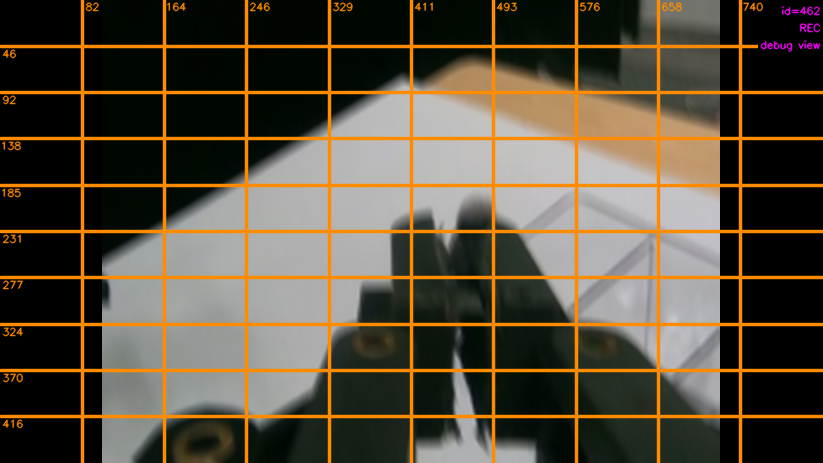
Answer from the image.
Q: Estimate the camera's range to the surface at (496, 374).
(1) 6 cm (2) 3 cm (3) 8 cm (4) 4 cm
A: 3
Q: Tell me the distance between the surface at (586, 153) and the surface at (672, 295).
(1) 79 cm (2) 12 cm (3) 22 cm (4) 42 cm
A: 3
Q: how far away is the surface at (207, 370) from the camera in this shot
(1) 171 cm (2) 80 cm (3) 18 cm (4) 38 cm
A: 4
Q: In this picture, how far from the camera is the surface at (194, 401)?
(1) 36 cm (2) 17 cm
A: 1
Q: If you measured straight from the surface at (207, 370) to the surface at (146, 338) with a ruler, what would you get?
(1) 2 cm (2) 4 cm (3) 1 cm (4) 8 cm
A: 4
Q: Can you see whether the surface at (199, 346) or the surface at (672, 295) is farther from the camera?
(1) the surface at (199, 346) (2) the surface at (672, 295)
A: 1
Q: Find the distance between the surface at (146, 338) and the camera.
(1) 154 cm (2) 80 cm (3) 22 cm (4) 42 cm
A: 4
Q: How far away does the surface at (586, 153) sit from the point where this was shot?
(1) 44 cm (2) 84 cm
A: 1
